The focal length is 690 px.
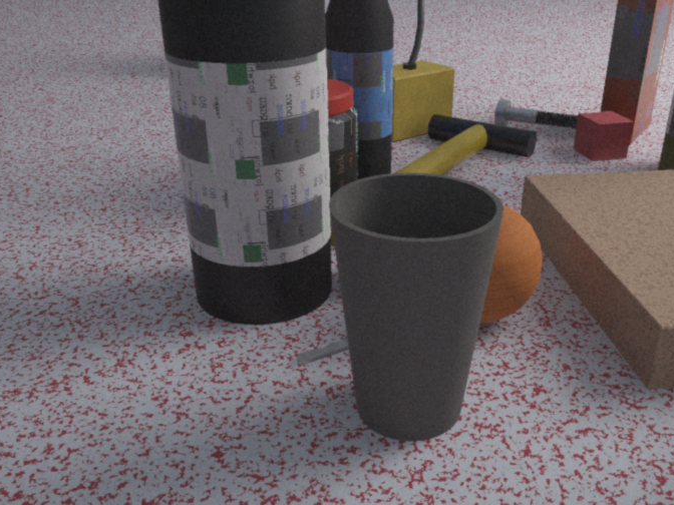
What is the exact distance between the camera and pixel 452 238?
10.44 inches

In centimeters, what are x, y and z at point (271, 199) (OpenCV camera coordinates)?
(-3.6, -2.9, 38.2)

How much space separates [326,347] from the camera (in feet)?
1.278

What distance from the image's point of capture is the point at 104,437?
33.4cm

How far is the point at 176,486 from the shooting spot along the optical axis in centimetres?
30.4

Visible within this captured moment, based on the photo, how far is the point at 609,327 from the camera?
392 mm

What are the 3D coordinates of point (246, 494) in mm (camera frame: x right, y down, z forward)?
(-39, 104, 299)

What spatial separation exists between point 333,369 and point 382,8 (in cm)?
32.9

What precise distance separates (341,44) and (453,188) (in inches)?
11.47

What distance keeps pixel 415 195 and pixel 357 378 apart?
92 mm

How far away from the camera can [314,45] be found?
364 millimetres

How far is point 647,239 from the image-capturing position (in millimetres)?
422

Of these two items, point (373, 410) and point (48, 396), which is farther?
point (48, 396)

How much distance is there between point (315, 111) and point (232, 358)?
144 millimetres

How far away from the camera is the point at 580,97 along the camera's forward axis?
0.885 metres
